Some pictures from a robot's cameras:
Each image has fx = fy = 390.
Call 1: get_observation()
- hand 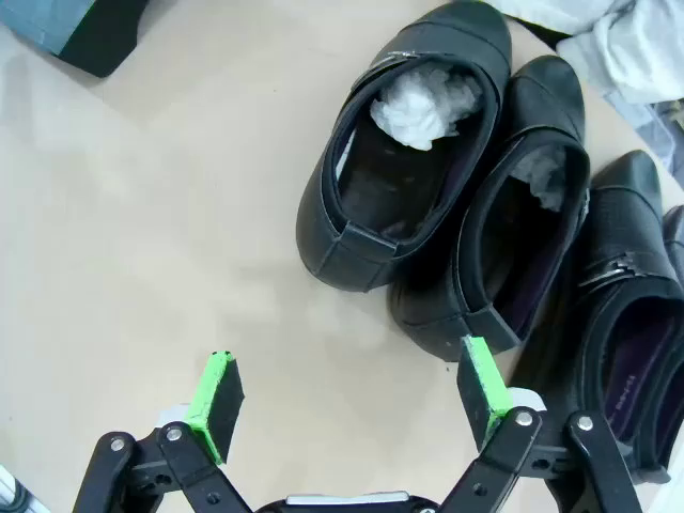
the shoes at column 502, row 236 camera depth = 0.249 meters
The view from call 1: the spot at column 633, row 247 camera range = 0.213 meters
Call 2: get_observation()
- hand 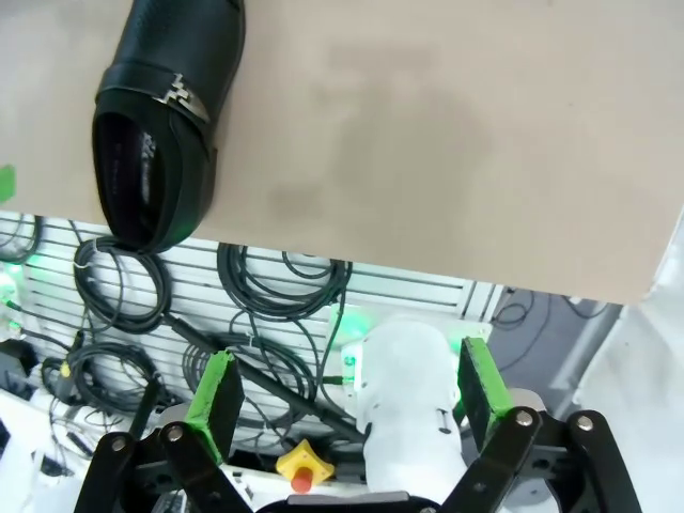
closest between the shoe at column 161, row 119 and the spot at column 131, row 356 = The shoe at column 161, row 119
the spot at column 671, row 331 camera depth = 1.010 meters
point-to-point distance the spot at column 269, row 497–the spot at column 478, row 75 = 0.821 meters
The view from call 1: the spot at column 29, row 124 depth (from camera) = 0.227 meters
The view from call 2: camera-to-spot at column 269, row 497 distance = 0.710 meters
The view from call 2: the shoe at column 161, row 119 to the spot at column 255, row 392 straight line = 0.533 meters
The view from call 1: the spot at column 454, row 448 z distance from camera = 0.249 meters
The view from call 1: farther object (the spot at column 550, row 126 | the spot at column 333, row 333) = The spot at column 333, row 333
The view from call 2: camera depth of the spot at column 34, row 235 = 0.511 meters
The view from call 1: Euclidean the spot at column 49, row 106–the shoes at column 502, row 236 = 0.364 meters
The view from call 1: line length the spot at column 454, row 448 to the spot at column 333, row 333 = 0.122 meters
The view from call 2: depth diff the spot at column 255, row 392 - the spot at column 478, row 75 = 0.377 meters
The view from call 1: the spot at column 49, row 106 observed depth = 0.230 meters
